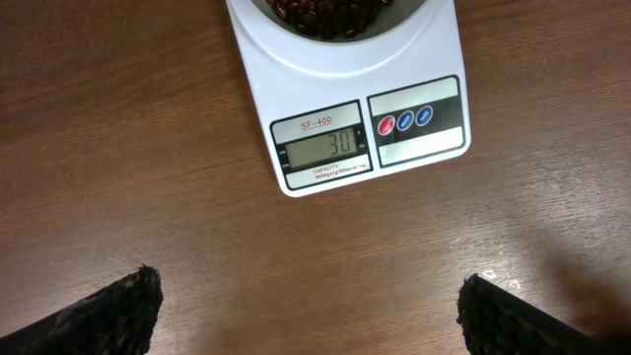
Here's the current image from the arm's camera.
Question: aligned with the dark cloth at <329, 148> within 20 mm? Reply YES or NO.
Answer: I don't see a dark cloth.

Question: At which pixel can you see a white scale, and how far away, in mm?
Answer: <344, 89>, 230 mm

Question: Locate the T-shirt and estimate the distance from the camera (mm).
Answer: No T-shirt in view, so I can't say.

